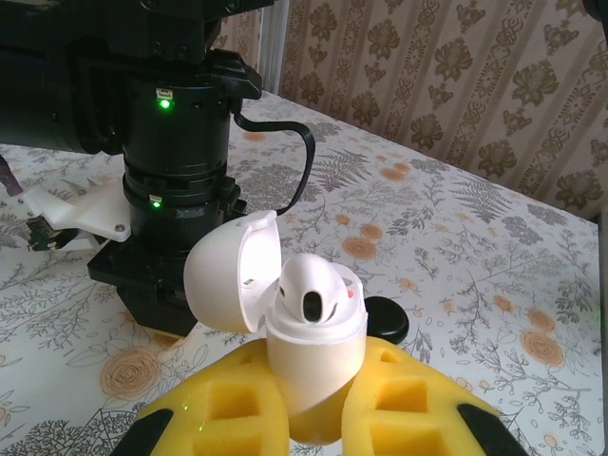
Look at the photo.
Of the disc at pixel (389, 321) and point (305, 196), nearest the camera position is the disc at pixel (389, 321).
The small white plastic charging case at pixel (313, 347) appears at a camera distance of 7cm.
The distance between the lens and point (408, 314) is 35cm.
